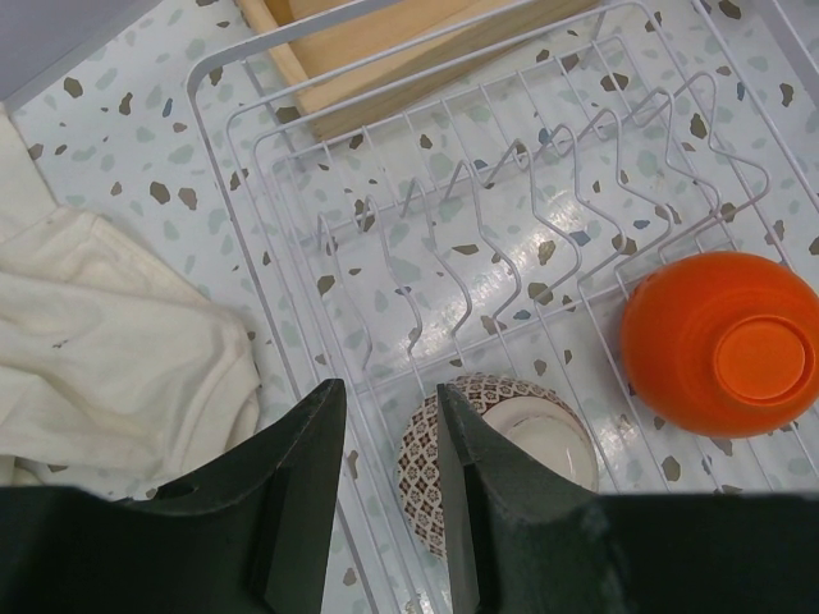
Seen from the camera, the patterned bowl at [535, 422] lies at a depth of ten inches.
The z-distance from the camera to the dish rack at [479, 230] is fourteen inches.
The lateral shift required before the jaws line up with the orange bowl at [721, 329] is seven inches to the right.
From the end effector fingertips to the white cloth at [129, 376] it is ten inches.
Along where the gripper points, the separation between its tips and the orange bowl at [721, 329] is three inches.
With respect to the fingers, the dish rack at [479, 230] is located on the right.
